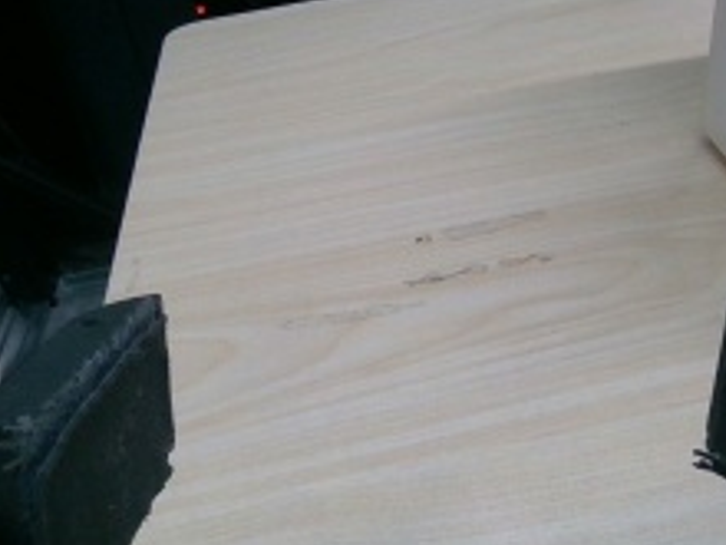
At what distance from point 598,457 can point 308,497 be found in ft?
0.266

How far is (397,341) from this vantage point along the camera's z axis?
0.240 m

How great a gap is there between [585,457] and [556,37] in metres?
0.285

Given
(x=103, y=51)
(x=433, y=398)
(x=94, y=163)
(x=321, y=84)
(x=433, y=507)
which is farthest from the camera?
(x=94, y=163)

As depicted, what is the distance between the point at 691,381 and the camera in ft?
0.685

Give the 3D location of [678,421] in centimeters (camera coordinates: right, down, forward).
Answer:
(8.9, 4.2, 19.9)

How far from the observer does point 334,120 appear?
0.367 metres

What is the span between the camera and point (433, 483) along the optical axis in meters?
0.196

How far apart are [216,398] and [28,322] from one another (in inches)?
40.22

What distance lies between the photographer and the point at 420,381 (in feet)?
0.737

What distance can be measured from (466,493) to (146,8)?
1.075 m

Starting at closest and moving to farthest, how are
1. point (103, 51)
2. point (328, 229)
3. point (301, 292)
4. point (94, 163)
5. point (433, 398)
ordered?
point (433, 398) → point (301, 292) → point (328, 229) → point (103, 51) → point (94, 163)

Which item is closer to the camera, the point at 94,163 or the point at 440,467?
the point at 440,467

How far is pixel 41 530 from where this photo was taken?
66 millimetres

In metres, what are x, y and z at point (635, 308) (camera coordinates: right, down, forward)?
(0.090, 0.012, 0.235)

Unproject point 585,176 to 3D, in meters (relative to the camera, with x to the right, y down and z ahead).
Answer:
(0.093, -0.040, 0.298)

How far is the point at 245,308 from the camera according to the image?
0.264m

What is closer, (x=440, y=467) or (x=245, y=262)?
(x=440, y=467)

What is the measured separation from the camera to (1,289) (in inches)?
43.95

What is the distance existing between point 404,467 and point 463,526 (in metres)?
0.025

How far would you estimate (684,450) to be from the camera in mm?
192

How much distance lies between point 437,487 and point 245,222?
15.5 cm

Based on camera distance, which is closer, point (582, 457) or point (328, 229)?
point (582, 457)
